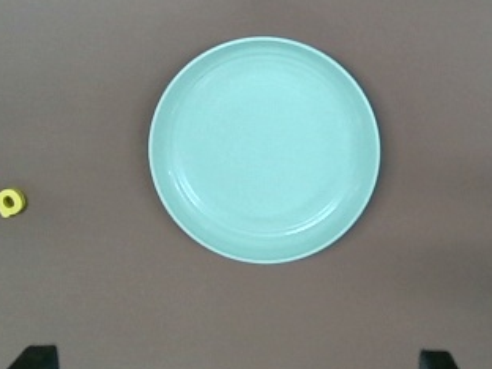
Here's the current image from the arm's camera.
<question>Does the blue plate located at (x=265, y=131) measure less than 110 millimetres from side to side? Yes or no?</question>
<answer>No.</answer>
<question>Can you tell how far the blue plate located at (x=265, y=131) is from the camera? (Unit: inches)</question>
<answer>That's 21.3 inches.</answer>
